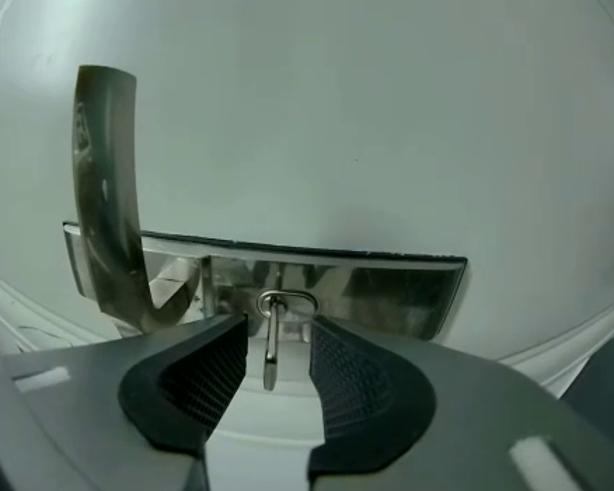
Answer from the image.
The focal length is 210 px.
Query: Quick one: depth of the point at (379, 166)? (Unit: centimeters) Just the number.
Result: 11.0
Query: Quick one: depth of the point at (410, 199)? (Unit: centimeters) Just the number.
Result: 11.9
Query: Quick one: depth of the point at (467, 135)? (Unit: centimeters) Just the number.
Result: 10.5
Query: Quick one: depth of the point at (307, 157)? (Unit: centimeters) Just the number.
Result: 10.5
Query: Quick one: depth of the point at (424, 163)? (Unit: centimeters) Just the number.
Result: 11.1
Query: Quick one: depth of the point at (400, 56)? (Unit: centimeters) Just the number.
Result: 8.3
